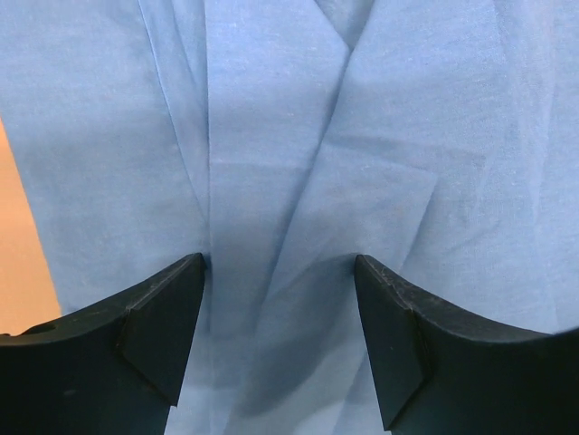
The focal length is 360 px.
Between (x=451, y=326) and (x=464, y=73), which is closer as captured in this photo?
(x=451, y=326)

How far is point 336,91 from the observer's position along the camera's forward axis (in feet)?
0.467

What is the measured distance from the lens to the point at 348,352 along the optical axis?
0.159m

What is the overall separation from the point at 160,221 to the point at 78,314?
2.62 inches

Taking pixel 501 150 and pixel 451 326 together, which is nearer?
pixel 451 326

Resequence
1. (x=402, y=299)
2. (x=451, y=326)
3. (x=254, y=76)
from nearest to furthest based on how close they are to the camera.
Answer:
(x=451, y=326) → (x=402, y=299) → (x=254, y=76)

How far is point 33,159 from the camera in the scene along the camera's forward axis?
5.62 inches

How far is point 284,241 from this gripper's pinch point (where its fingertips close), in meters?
0.009

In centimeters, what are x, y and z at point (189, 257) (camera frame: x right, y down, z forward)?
(-4.0, 1.4, 13.8)

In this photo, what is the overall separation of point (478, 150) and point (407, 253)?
0.052 meters

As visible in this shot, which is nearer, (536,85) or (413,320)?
(413,320)

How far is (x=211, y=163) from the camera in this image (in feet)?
0.463

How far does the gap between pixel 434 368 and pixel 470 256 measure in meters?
0.100

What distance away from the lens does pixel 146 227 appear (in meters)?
0.147

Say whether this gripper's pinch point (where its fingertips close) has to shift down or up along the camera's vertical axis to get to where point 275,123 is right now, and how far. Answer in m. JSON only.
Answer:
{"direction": "up", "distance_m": 0.056}

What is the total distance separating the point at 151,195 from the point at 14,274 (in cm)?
7.0

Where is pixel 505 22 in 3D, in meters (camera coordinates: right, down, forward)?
(0.087, -0.081, 0.142)

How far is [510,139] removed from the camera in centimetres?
14.8

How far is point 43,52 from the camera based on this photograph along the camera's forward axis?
0.136 metres

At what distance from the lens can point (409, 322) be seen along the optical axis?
8.1cm

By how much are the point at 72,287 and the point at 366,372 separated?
135 mm

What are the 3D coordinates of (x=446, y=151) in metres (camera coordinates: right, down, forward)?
(0.064, -0.029, 0.146)

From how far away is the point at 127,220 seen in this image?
14.6 cm

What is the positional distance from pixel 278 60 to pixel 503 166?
0.104 meters

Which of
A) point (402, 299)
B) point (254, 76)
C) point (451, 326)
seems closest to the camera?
point (451, 326)

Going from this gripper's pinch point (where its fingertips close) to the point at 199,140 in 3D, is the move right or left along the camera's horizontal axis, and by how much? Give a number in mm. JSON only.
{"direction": "left", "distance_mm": 31}

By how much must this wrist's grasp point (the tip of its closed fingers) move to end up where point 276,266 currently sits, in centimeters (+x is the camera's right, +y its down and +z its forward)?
(-0.1, 0.2, 0.0)
